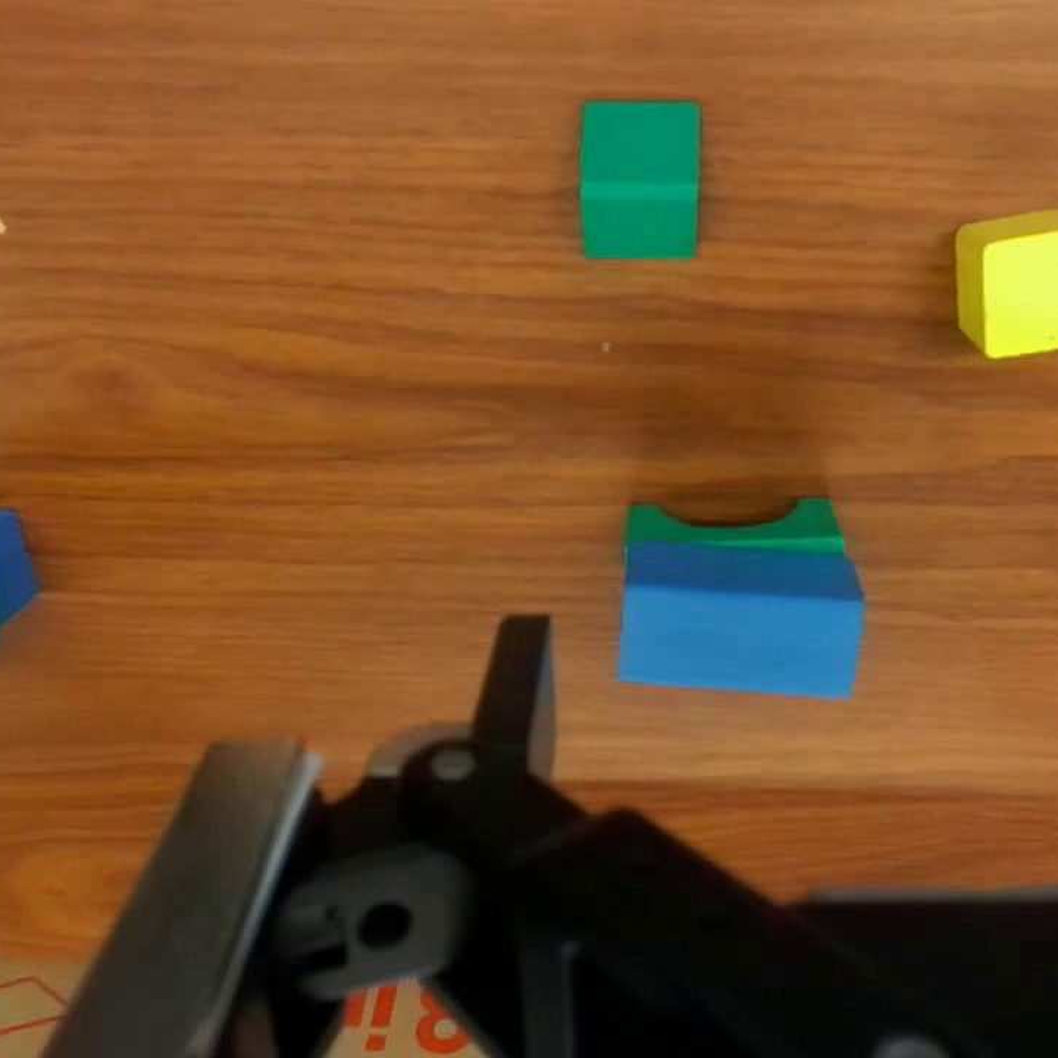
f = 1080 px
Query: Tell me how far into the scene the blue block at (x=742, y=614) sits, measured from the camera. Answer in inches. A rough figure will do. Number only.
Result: 11
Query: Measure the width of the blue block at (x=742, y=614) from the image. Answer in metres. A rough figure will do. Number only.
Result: 0.04
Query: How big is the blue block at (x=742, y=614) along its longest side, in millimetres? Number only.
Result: 60
